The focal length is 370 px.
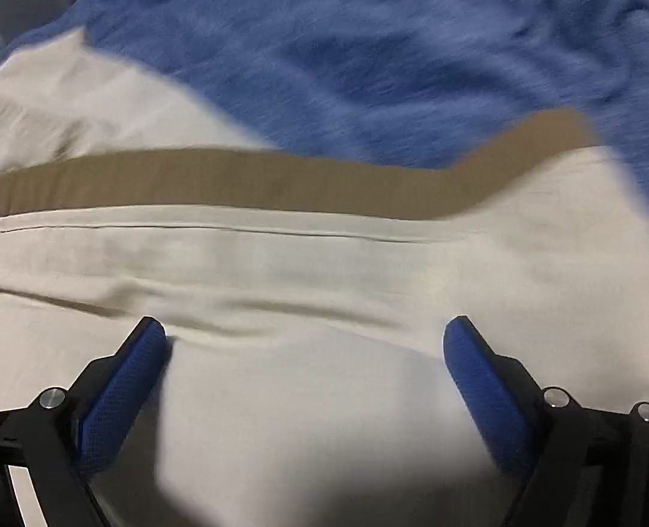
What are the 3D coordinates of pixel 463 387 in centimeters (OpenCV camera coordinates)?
(4.0, 3.7, 9.8)

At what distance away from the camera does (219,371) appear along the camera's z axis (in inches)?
4.35

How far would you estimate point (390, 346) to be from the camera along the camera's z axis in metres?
0.114

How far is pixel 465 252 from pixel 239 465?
0.099 metres

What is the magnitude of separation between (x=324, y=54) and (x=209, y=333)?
0.222 meters

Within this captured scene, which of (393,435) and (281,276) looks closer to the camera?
(393,435)

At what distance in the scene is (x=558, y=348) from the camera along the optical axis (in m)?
0.101

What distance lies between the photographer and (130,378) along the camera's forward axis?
0.290ft

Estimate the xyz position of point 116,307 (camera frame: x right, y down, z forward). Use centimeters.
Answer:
(-7.7, 1.8, 12.1)

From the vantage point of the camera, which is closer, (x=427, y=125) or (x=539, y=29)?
(x=427, y=125)

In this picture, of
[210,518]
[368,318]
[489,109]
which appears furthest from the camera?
[489,109]

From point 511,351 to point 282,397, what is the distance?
73 mm

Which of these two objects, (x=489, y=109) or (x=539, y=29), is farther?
(x=539, y=29)

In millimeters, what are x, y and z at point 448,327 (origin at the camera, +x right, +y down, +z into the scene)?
(38, 20, 107)

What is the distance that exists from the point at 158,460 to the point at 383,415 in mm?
70

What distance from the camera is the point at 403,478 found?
0.091m

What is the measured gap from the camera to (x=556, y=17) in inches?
9.62

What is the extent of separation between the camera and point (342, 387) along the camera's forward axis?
0.107 meters

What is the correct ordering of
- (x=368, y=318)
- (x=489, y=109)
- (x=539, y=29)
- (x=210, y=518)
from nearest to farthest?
(x=210, y=518)
(x=368, y=318)
(x=489, y=109)
(x=539, y=29)

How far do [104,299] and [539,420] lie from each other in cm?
14.2

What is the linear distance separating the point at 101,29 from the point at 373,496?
0.613 m

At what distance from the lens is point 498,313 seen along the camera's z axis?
0.363 ft

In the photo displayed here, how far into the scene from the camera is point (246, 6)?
0.313 m
